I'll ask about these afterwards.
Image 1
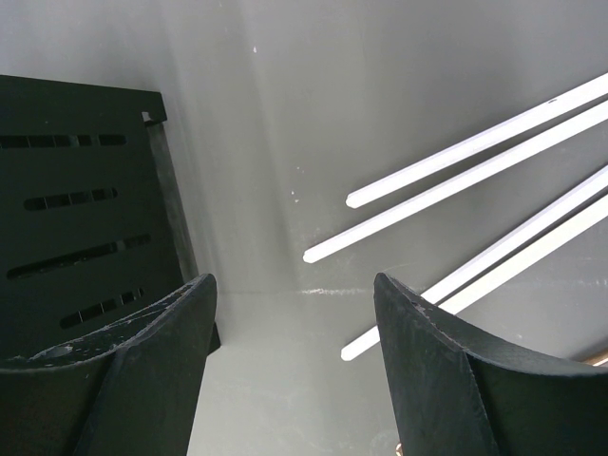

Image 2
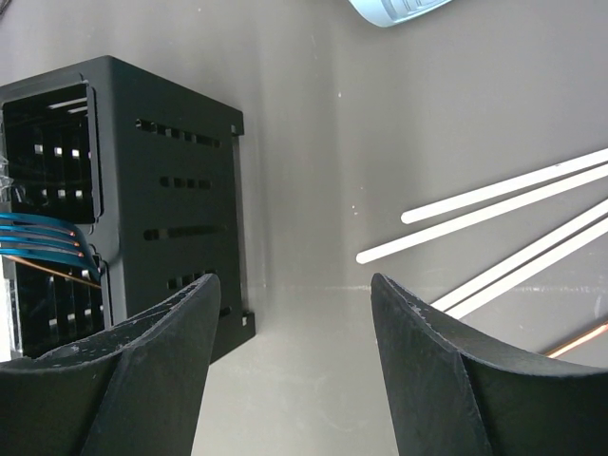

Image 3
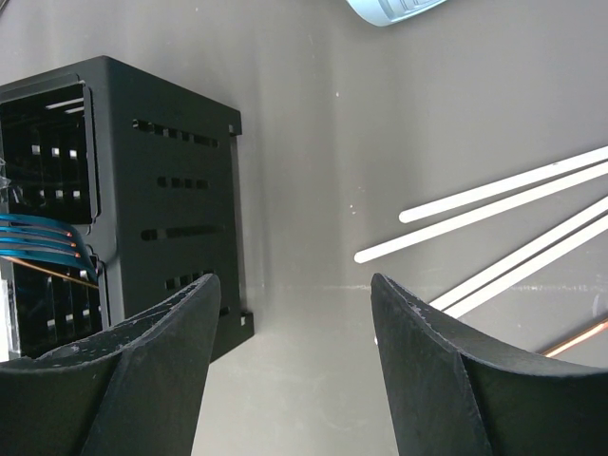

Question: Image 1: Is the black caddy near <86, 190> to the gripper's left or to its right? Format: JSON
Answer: {"estimate": "left"}

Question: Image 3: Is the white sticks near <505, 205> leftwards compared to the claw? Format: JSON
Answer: {"estimate": false}

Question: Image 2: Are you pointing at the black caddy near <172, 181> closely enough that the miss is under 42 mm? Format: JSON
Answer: {"estimate": false}

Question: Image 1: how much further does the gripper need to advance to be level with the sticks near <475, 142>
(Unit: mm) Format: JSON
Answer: {"estimate_mm": 53}

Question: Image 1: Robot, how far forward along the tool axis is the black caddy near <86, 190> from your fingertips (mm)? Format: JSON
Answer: {"estimate_mm": 69}

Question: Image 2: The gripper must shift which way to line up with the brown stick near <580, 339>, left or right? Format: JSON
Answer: {"estimate": "right"}

